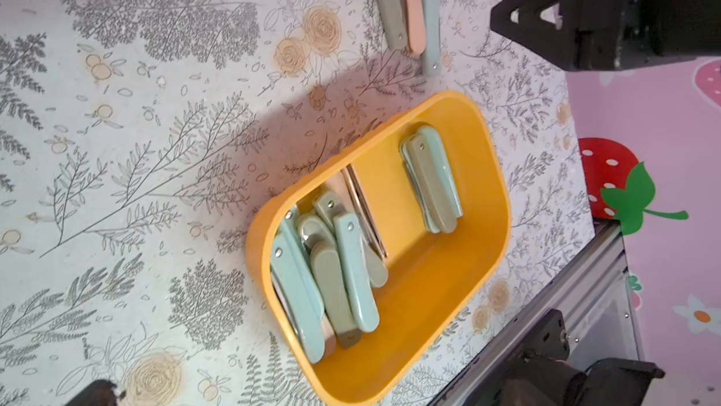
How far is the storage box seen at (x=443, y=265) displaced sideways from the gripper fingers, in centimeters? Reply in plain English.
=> The arm's lateral step to align the jaws with the storage box seen at (x=443, y=265) is 12.2 cm to the right.
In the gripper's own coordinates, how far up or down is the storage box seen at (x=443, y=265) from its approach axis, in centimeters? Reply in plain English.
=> The up/down offset of the storage box seen at (x=443, y=265) from the tool axis, in the tool frame, is 15.8 cm down.
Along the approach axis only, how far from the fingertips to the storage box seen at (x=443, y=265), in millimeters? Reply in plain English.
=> The forward offset of the storage box seen at (x=443, y=265) from the gripper's fingertips along the gripper's pointing direction is 237 mm.
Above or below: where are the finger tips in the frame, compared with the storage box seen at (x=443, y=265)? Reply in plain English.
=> The finger tips appear below the storage box seen at (x=443, y=265) in the frame.
